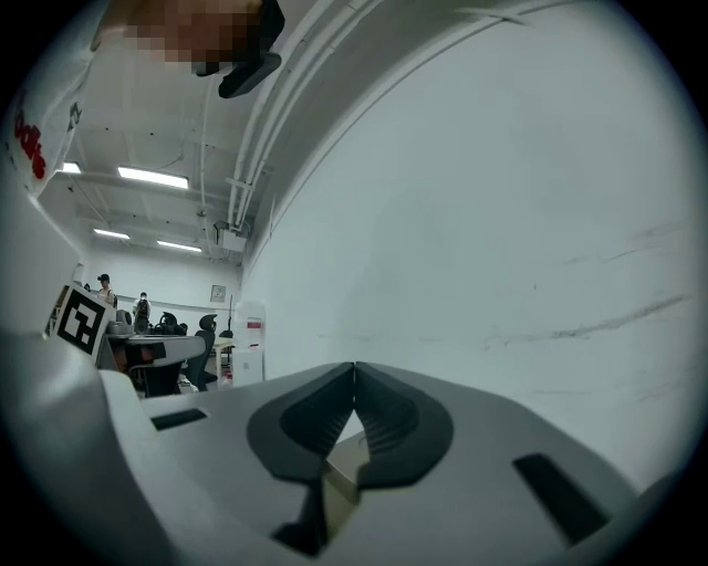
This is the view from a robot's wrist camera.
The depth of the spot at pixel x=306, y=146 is 1.389 m.
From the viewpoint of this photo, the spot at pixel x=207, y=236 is 2.869 m away.
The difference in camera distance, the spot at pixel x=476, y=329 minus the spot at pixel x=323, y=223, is -0.499 m.
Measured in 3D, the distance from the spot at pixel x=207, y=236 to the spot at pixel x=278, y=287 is 3.302 m.
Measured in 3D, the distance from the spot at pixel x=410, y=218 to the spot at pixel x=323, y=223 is 0.478 m.
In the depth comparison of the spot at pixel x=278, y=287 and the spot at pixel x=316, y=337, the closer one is the spot at pixel x=316, y=337.
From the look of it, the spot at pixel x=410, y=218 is 0.406 m from the camera.
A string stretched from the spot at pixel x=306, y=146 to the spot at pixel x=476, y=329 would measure 1.975 m.
